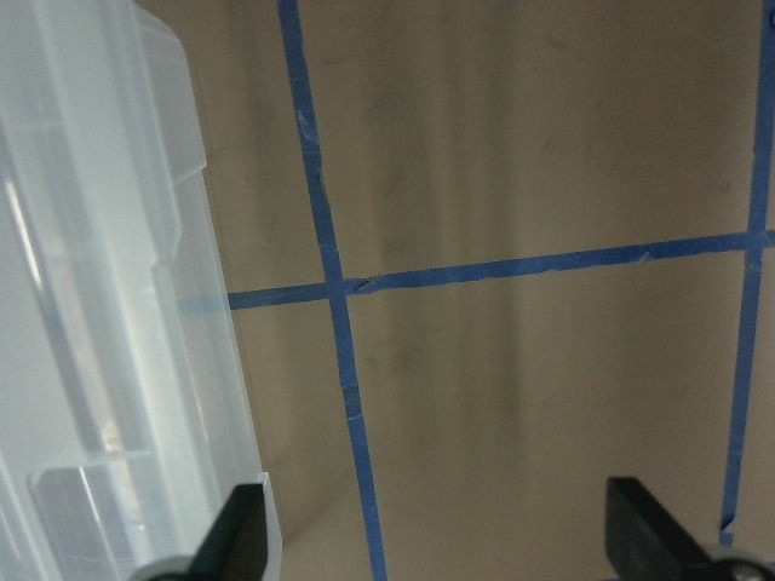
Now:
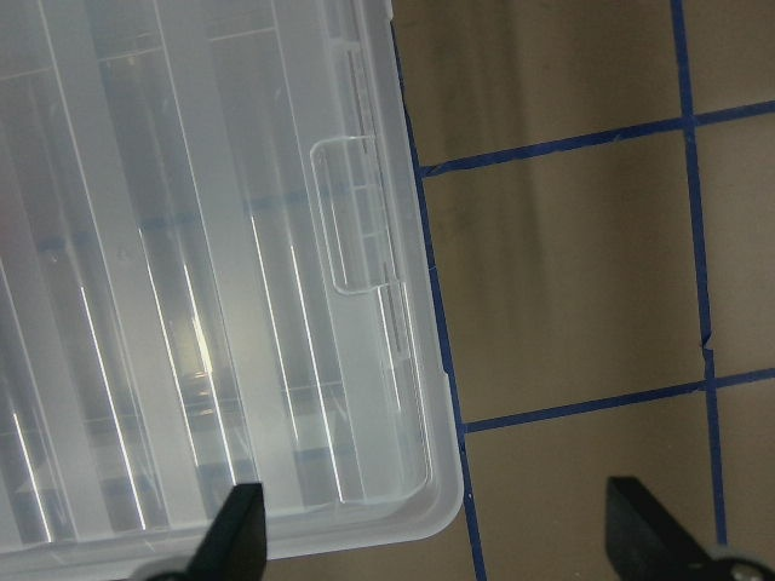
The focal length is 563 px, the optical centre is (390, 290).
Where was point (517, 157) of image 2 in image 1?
[492, 275]
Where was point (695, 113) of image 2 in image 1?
[768, 228]
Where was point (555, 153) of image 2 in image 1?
[549, 272]
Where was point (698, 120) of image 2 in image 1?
[769, 239]
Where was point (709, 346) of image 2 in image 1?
[728, 529]
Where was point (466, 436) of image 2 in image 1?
out of view
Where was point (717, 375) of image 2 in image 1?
hidden
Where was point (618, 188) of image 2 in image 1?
[636, 326]
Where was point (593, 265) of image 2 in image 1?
[588, 425]
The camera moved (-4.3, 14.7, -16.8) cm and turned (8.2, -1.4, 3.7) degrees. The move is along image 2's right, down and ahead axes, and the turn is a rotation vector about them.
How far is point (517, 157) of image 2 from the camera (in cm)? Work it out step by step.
In image 1: (492, 275)
Lens distortion: small
With the camera's turn undone = (492, 275) rotated by (-8.2, 1.4, -3.7) degrees = (508, 349)
Parallax in y = 349 - 157 = 192 px
Pixels from centre = 349 - 290 = 59 px
Depth = (focal length * move down - pixels from centre * move ahead) / parallax = (563 * 14.7 - 59 * (-16.8)) / 192 = (8276.1 - (-991.2)) / 192 = 9267.3 / 192 = 48.3 cm
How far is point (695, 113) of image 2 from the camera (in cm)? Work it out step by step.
In image 1: (768, 228)
Lens distortion: small
With the camera's turn undone = (768, 228) rotated by (-8.2, 1.4, -3.7) degrees = (783, 284)
Parallax in y = 284 - 113 = 171 px
Pixels from centre = 284 - 290 = -6 px
Depth = (focal length * move down - pixels from centre * move ahead) / parallax = (563 * 14.7 - (-6) * (-16.8)) / 171 = (8276.1 - 100.8) / 171 = 8175.3 / 171 = 47.8 cm
